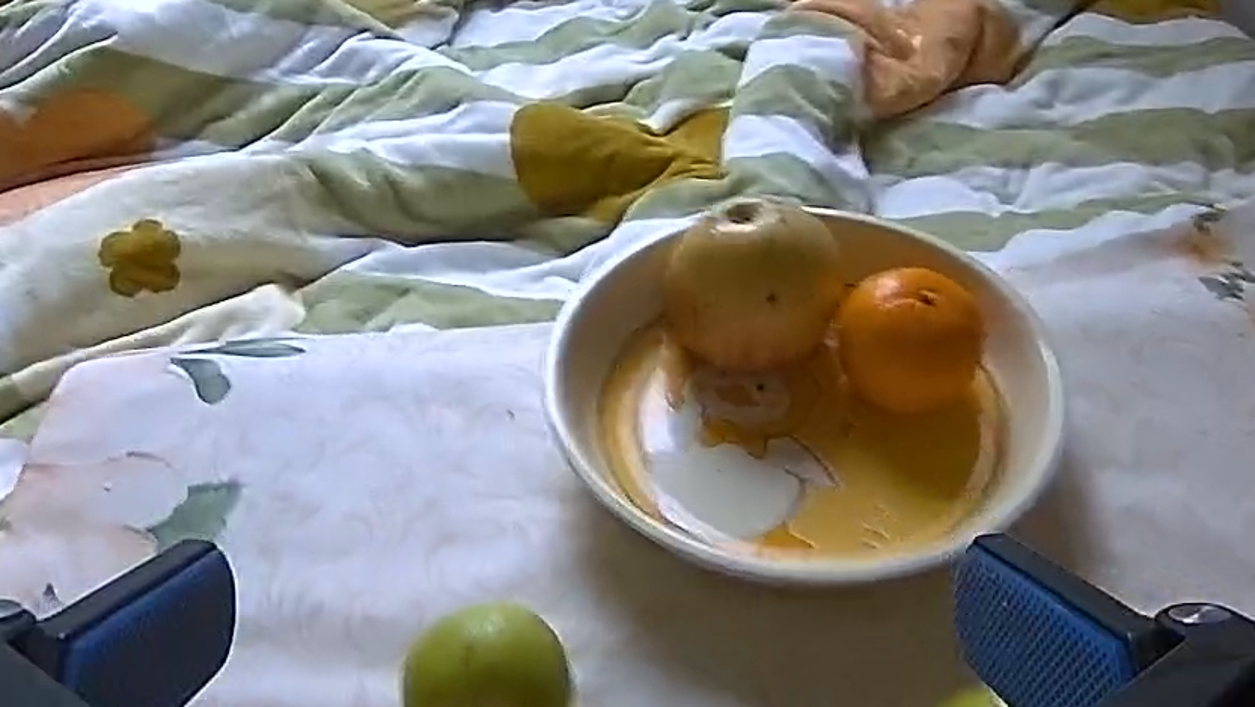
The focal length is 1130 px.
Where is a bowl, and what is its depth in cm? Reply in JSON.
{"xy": [604, 324], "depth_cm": 45.1}
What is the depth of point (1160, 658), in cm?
8.5
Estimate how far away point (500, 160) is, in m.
0.84
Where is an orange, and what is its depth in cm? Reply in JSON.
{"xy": [906, 332], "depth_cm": 39.9}
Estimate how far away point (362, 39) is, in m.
1.00
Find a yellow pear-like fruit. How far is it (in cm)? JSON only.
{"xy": [755, 278], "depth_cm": 41.7}
